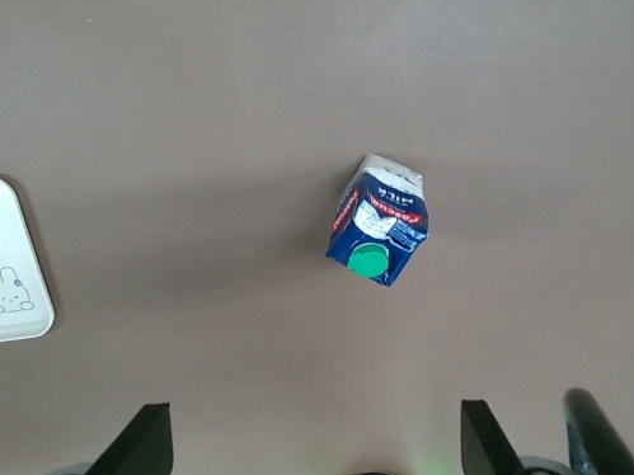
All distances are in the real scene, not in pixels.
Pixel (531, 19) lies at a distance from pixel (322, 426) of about 23.3 inches.
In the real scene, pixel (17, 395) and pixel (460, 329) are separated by 24.7 inches, point to point.
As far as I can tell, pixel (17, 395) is 28.4 inches from the camera.
